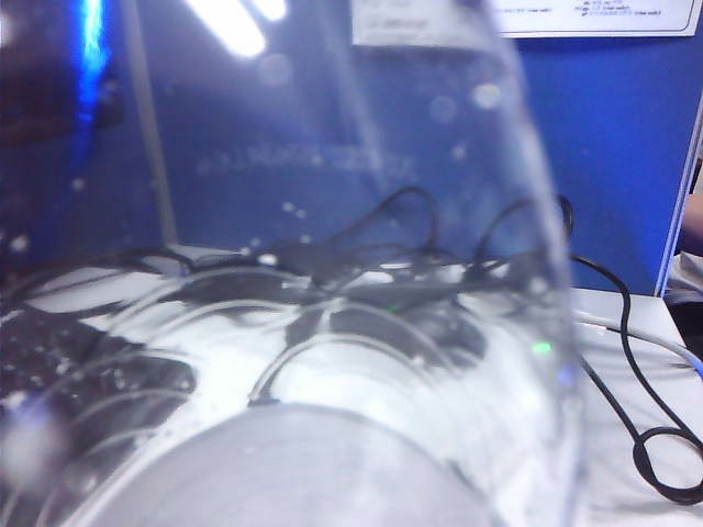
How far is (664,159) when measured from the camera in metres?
0.378

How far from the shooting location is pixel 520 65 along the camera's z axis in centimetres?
41.5

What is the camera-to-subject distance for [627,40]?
0.364m

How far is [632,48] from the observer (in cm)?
36.5

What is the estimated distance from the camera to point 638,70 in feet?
1.205

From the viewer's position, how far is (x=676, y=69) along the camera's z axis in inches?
13.95

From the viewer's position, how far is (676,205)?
385 mm

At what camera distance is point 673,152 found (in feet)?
1.223
